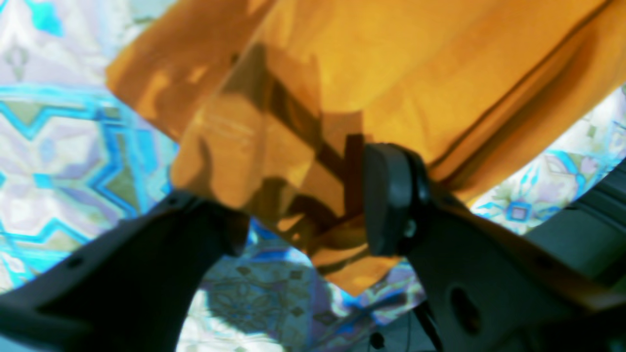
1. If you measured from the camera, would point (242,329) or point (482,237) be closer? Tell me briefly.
Between point (242,329) and point (482,237), the one more in the foreground is point (482,237).
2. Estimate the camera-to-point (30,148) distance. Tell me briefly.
From the viewpoint of this photo, point (30,148) is 12.1 centimeters away.
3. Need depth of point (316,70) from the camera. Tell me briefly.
Point (316,70) appears at a camera distance of 11.1 centimeters.
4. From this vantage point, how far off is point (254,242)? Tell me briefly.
From the lens, point (254,242) is about 15.5 centimeters away.
